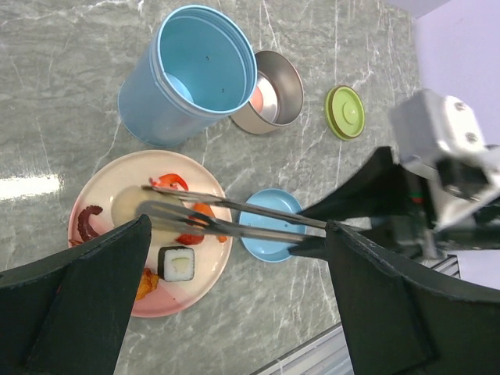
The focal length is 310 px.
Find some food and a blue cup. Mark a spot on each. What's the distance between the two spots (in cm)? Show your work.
Food: pixel (176, 259), depth: about 37.9 cm
Blue cup: pixel (193, 77), depth: about 40.2 cm
Gap in the image plane: about 23.5 cm
Depth gap = 40.2 - 37.9 = 2.3 cm
Straight-line distance = sqrt(gap in the image plane^2 + depth gap^2) = sqrt(23.5^2 + 2.3^2) = 23.6 cm
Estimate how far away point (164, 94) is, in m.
0.278
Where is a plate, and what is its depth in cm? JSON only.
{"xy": [130, 169], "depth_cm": 37.9}
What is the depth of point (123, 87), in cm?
36.8
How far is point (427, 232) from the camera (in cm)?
19.5
